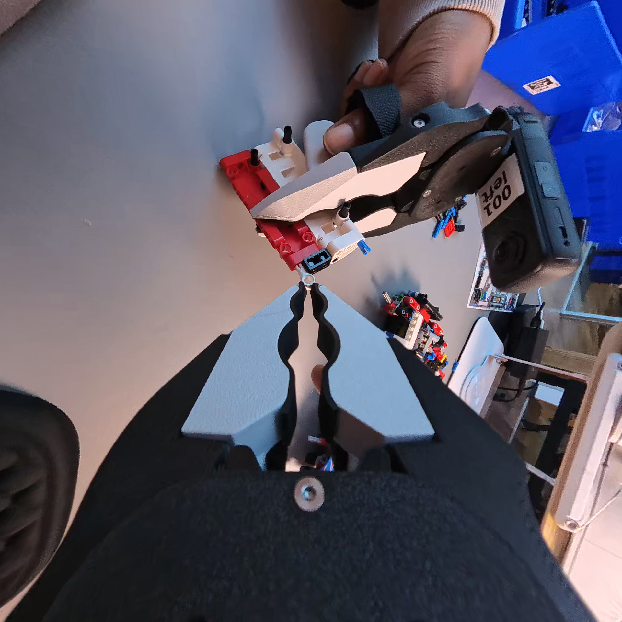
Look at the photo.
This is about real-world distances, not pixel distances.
As the crow flies, the spot at [1, 610] to the spot at [507, 315] is 687 mm.
Of the pair the spot at [475, 307] and the spot at [153, 246], the one farther out is the spot at [475, 307].
The estimated distance from the spot at [132, 504] to the spot at [153, 246] is 148 mm.
The z-distance from the camera to the spot at [71, 202] is 137 mm.
Compared with the spot at [132, 504], the spot at [507, 315] is farther from the lens by 458 mm.
The depth of the spot at [1, 610] is 150 mm.
